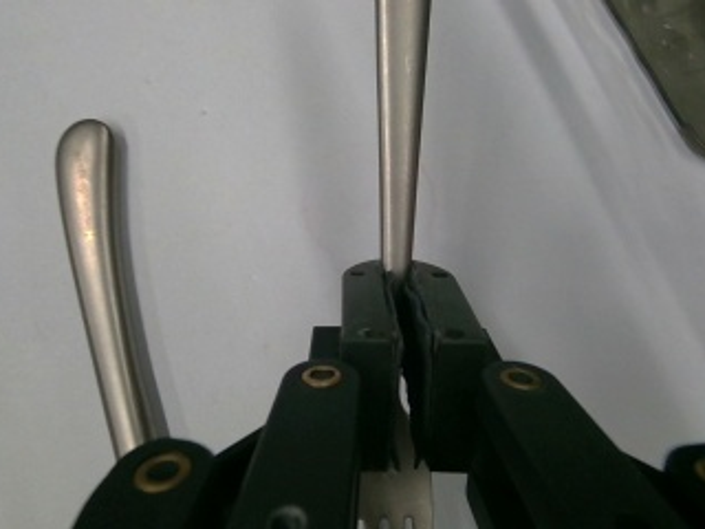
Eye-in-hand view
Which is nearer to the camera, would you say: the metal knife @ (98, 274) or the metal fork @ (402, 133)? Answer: The metal fork
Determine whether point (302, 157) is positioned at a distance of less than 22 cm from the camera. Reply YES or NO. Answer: YES
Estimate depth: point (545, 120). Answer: 14.7 cm
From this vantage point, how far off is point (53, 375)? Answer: 13.1 cm
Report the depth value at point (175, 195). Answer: 14.3 cm
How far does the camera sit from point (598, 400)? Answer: 12.9 cm
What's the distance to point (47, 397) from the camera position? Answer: 13.0 cm
